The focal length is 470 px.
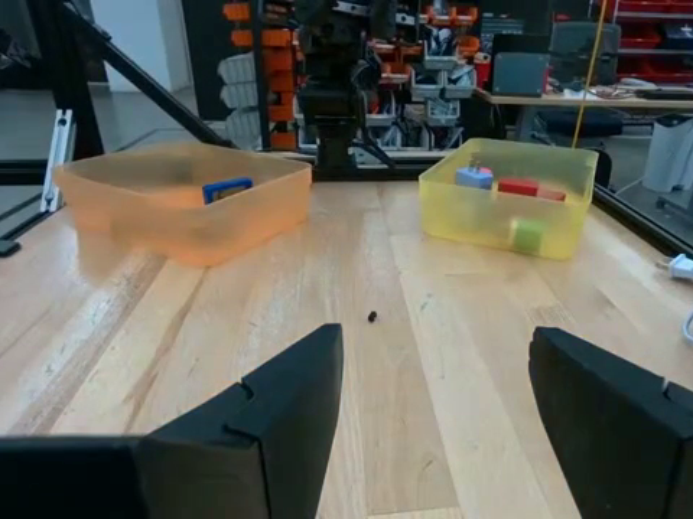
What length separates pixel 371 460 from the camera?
0.262 meters

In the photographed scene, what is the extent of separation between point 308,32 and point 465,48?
6.141 ft

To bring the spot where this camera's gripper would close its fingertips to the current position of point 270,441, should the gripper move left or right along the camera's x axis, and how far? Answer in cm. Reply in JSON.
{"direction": "left", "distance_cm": 3.1}

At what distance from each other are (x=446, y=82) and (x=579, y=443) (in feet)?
7.525

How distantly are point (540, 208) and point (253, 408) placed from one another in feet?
1.504

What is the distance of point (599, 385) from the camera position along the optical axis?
0.071 meters

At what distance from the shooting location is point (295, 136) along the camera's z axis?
2.684 metres

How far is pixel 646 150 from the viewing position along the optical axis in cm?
352.5

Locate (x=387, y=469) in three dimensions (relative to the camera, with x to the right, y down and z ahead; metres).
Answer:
(0.023, 0.117, 0.257)

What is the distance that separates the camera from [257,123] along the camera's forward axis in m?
2.771

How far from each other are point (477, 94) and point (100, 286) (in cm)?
215.4

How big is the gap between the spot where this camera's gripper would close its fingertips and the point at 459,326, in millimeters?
280

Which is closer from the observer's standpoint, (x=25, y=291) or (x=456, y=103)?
(x=25, y=291)

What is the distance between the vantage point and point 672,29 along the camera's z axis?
448.0 cm

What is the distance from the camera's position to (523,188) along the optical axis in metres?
0.527

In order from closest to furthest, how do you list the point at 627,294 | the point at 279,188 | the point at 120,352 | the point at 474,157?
1. the point at 120,352
2. the point at 627,294
3. the point at 279,188
4. the point at 474,157

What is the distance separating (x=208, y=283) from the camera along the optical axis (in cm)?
45.0

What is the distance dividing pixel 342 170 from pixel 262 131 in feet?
7.034

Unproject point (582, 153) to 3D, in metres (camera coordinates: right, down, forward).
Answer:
(0.338, -0.152, 0.638)

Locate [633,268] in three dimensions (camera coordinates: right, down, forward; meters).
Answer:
(0.297, 0.010, 0.456)

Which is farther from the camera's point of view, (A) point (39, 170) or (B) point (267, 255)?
(A) point (39, 170)

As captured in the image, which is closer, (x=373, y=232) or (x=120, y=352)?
(x=120, y=352)

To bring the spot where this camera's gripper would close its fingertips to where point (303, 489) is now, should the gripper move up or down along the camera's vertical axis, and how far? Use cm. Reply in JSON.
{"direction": "down", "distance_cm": 1.9}

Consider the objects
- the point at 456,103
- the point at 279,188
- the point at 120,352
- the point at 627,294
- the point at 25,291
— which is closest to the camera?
the point at 120,352

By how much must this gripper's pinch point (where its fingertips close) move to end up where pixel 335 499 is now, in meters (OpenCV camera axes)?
(-0.026, 0.106, 0.134)

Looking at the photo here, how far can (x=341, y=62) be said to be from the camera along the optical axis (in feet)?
2.114

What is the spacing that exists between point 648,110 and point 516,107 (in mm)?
656
